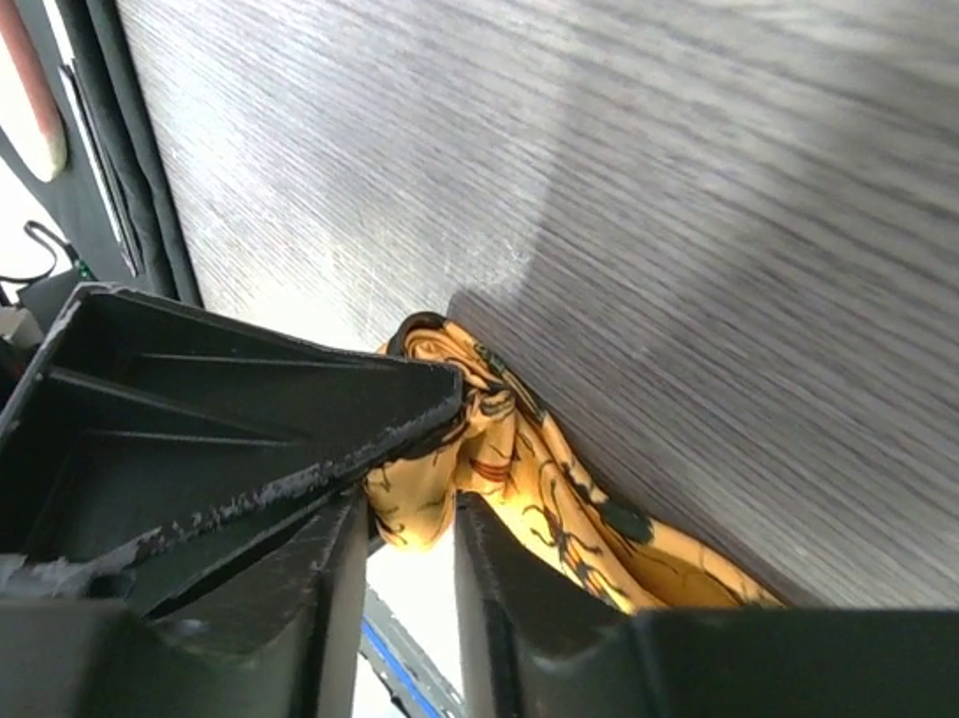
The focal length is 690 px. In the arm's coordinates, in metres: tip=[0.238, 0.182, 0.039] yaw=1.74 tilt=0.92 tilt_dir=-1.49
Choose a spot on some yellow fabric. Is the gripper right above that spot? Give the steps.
Yellow fabric: pixel (509, 456)
Spot straight below the gripper: (480, 460)
Error right in the picture ≈ 0.006 m
Error up in the picture ≈ 0.005 m
Picture right, in the arm's axes = (cos(yaw), sin(yaw)) = (cos(1.74), sin(1.74)) = (-0.168, 0.986)
Picture up, in the arm's axes = (-sin(yaw), cos(yaw)) = (-0.986, -0.168)
Move = error right · picture right + error up · picture up = 0.006 · (-0.168, 0.986) + 0.005 · (-0.986, -0.168) = (-0.006, 0.005) m
New position = tip + move = (0.238, 0.182) + (-0.006, 0.005) = (0.232, 0.187) m
Distance to move = √((-0.006)² + 0.005²) = 0.008 m
Lined up (within 0.02 m)? 0.008 < 0.02, so yes
